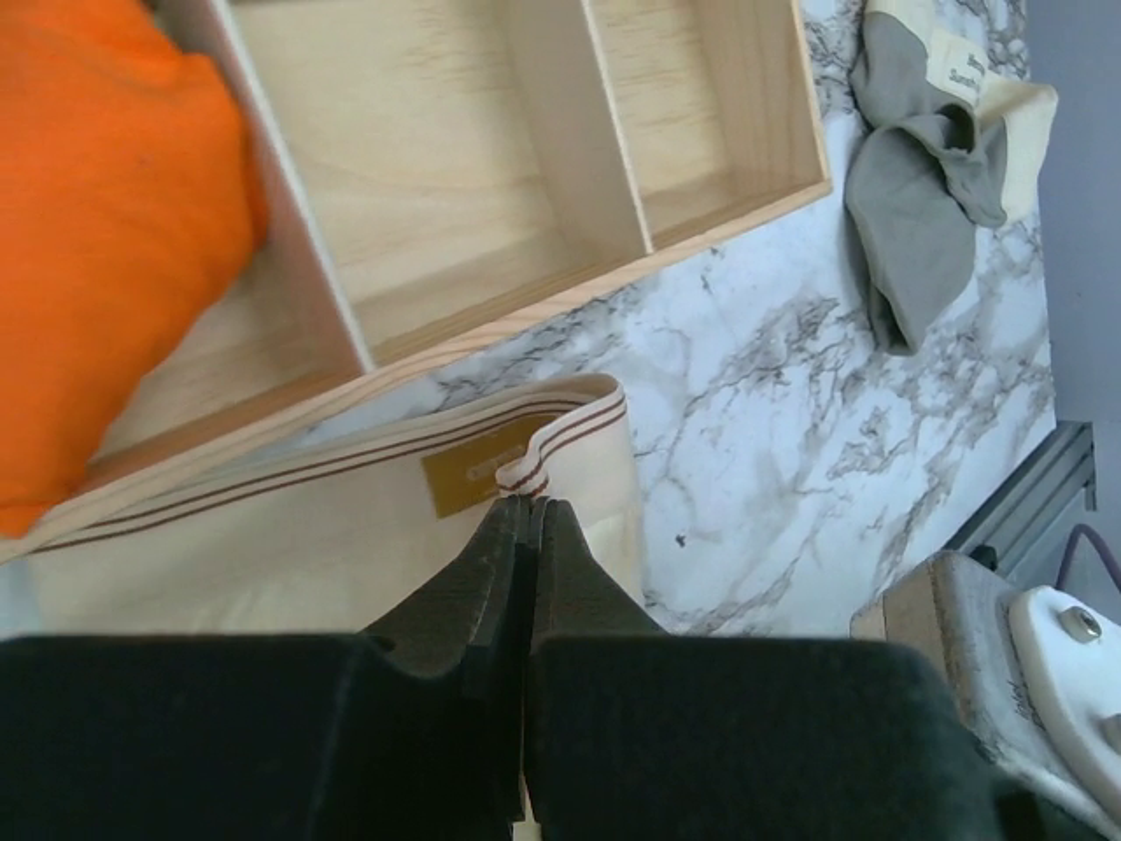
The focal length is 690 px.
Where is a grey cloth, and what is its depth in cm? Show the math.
Position in the image: (929, 167)
Opposite edges: (925, 46), (925, 332)
Apparent size = 332 - 46 = 286 px
True size ≈ 16.9 cm
Distance = focal length · true size / apparent size = 690 · 16.9 / 286 = 40.8 cm
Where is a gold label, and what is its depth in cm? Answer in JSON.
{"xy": [458, 472], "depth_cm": 24.8}
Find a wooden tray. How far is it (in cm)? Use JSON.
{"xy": [484, 165], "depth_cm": 24.6}
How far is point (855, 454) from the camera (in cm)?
41.3
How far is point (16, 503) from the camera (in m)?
0.135
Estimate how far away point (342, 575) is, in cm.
23.1
